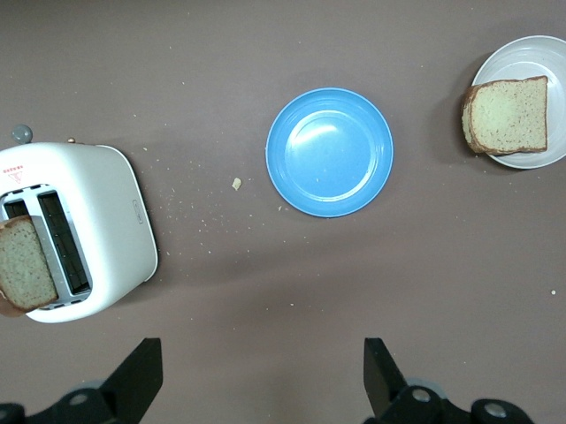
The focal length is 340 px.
### Judging by the image, how wide do you think the blue plate is? A rough figure will do.
8 inches

### Which of the toaster or the blue plate is the shorter distance from the camera?
The toaster

